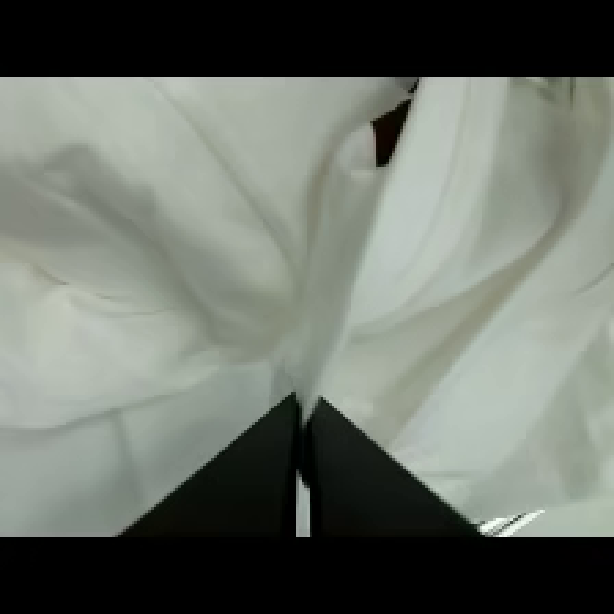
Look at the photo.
1. Estimate the camera's range to the point at (x=42, y=456). In centimeters, please. Answer in a sentence.
Along the camera's viewing axis, the point at (x=42, y=456) is 27.5 centimetres out.
2. What's the depth of the point at (x=135, y=500) in this frame, in centimeters? Answer in a sentence.
Judging by eye, the point at (x=135, y=500) is 29.7 centimetres from the camera.
3. How far away does the point at (x=28, y=486) sit from the point where this was shot, in centimeters? Answer in a sentence.
The distance between the lens and the point at (x=28, y=486) is 27.8 centimetres.
4. Depth of the point at (x=371, y=385) from the viewer, in centimeters? Answer in a sentence.
Seen from the camera, the point at (x=371, y=385) lies at a depth of 29.9 centimetres.
5. Give the depth of the point at (x=152, y=481) relative to the camera. In centimeters, please. Answer in a sentence.
The estimated depth of the point at (x=152, y=481) from the camera is 29.6 centimetres.
6. Please tell me the depth of the point at (x=17, y=502) as seen from the camera. In centimeters, please. Answer in a sentence.
The camera is separated from the point at (x=17, y=502) by 27.9 centimetres.
7. Check: the point at (x=47, y=453) nearer than 50 centimetres to camera? Write 1 for yes and 0 for no.
1
